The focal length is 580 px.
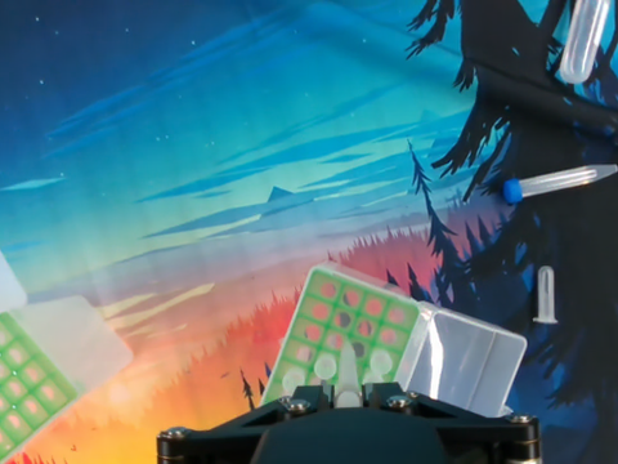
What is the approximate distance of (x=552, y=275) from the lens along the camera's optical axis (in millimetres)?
537

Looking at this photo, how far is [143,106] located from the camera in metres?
0.566

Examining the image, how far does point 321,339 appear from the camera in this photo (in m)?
0.422

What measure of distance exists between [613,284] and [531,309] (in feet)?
0.269

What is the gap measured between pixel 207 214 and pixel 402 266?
192mm

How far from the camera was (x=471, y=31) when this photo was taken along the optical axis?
54.0 cm

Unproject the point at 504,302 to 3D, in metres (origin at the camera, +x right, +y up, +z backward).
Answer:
(0.187, -0.067, -0.545)

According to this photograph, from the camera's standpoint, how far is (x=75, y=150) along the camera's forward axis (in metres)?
0.572

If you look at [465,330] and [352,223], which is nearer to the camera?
[465,330]

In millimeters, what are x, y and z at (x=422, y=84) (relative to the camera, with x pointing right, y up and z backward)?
(107, 139, -542)

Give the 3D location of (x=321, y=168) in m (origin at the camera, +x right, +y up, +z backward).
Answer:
(0.012, 0.061, -0.555)

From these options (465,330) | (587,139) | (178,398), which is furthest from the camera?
(178,398)

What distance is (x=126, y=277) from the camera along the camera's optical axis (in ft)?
1.876

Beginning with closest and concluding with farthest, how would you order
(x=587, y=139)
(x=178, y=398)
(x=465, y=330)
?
1. (x=465, y=330)
2. (x=587, y=139)
3. (x=178, y=398)

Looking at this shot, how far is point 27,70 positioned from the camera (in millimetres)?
574

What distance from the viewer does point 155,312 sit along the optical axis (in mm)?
571

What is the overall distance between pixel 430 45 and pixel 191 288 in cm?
32.1

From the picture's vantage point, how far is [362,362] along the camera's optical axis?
419 mm

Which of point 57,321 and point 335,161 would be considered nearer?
point 57,321

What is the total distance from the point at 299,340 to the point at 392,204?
18.6 cm

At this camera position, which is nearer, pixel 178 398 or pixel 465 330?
pixel 465 330

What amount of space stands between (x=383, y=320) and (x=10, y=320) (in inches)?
10.67

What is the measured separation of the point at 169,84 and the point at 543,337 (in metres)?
0.430
